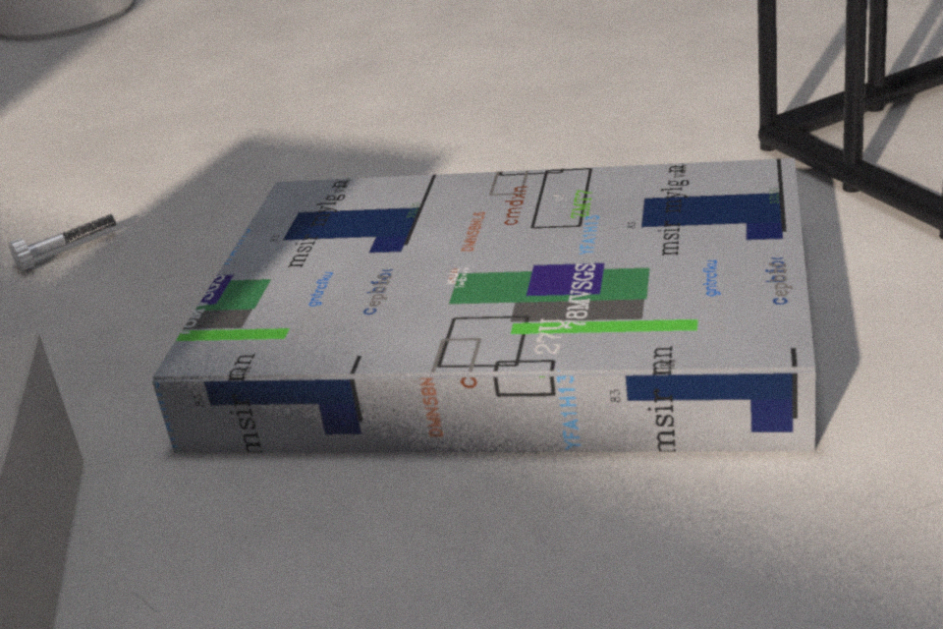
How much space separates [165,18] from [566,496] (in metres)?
0.48

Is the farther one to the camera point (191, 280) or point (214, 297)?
point (191, 280)

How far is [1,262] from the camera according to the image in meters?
0.49

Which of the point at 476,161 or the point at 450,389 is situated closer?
the point at 450,389

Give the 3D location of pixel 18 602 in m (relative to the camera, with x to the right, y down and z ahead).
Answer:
(-0.101, 0.064, 0.294)

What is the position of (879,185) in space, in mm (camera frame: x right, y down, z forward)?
(134, -42, 435)

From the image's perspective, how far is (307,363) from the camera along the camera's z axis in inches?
14.00

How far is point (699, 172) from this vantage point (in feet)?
1.39

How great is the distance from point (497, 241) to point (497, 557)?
0.12 meters

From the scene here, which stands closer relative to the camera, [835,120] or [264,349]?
[264,349]

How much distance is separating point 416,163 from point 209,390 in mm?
186

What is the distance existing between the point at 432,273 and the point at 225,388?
0.234ft

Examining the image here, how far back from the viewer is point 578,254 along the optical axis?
1.272 feet

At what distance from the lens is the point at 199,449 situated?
370mm

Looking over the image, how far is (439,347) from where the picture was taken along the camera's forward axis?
1.161 ft

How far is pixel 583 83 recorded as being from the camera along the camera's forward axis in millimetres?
567

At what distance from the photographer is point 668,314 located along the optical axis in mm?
354
